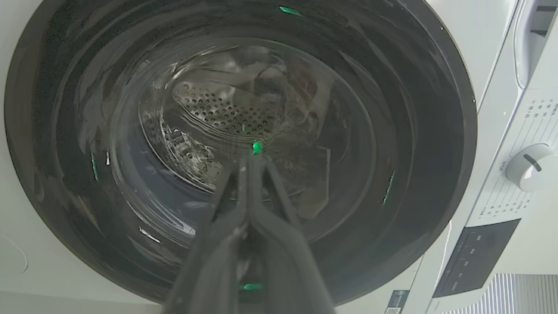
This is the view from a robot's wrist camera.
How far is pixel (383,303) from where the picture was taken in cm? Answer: Approximately 60.8 cm.
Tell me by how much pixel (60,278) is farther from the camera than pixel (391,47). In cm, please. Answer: It's 22.8 cm deeper.
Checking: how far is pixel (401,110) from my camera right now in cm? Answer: 37.2 cm or so.
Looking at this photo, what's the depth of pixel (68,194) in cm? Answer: Maybe 42.9 cm.
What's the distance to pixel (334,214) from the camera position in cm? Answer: Roughly 48.9 cm from the viewpoint.
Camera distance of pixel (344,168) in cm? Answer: Its depth is about 45.8 cm.
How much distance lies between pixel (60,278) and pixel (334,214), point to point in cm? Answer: 42.9 cm or so.
